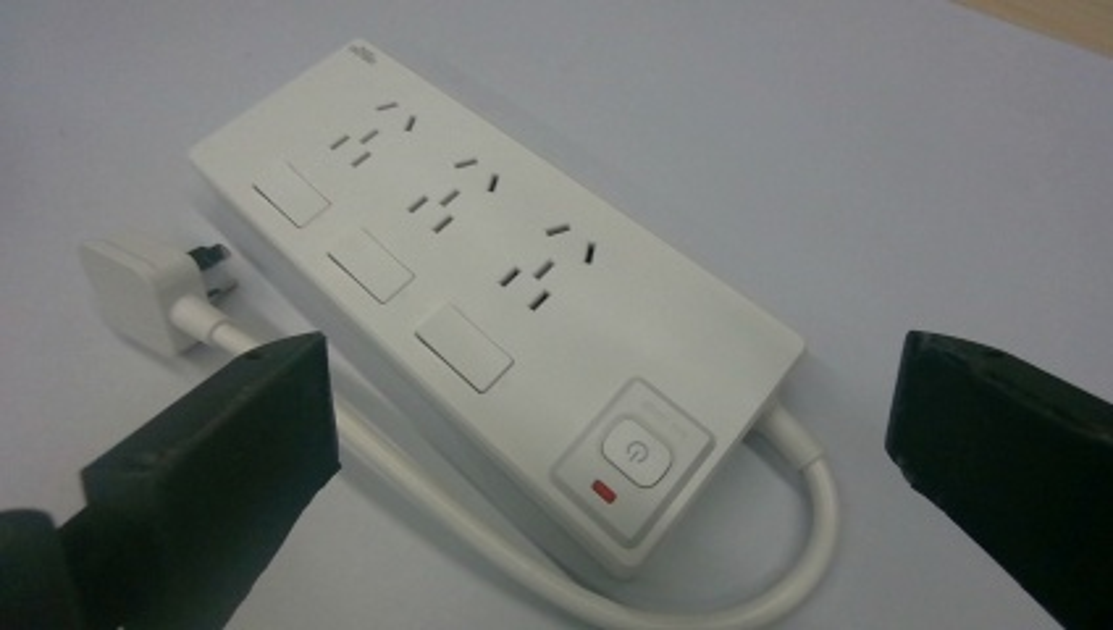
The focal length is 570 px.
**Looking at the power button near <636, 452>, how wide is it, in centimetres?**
1.8 centimetres

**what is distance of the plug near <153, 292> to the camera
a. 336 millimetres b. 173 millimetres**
b. 173 millimetres

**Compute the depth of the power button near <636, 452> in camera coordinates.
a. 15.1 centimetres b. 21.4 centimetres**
a. 15.1 centimetres

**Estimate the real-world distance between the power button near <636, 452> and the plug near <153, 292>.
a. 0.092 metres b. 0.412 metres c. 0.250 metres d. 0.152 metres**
d. 0.152 metres

